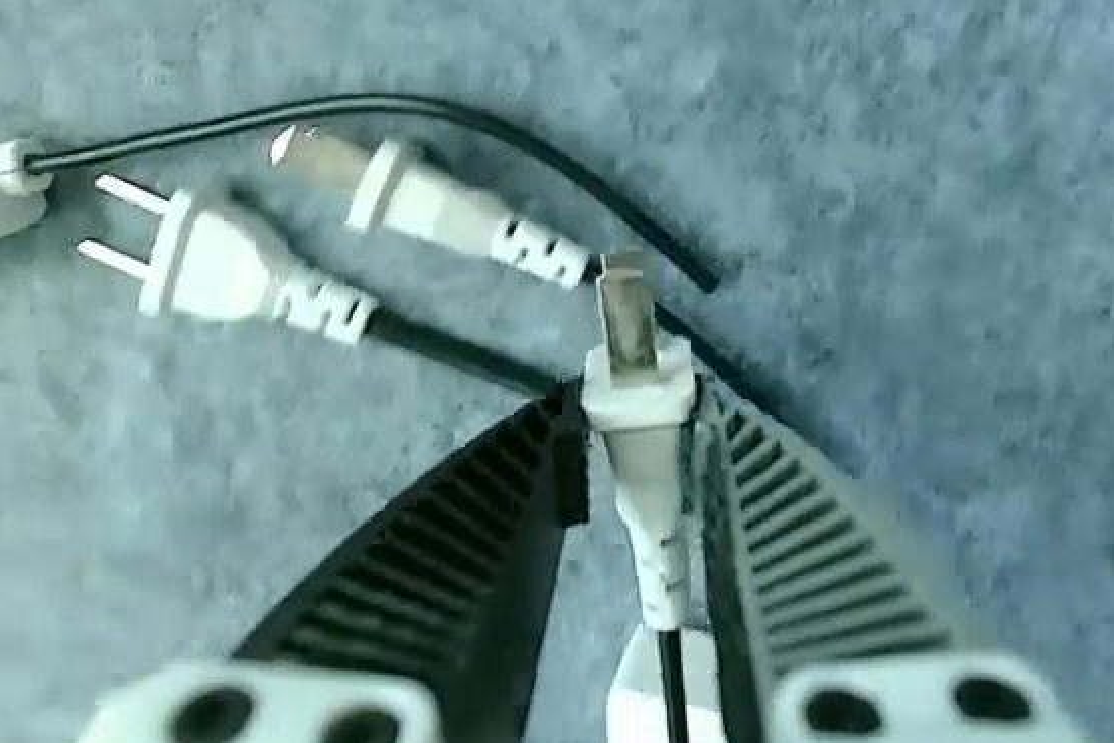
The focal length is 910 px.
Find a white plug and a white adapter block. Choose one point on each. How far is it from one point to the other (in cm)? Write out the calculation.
White plug: at (220, 266), depth ≈ 16.2 cm
White adapter block: at (635, 703), depth ≈ 16.0 cm
Difference in the image plane ≈ 10.6 cm
Depth difference = 16.2 − 16.0 = 0.2 cm
Straight-line distance = √(difference in the image plane² + depth difference²) = √(10.6² + 0.2²) = 10.6 cm
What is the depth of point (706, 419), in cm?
12.4
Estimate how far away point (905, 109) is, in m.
0.148
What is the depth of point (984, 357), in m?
0.157
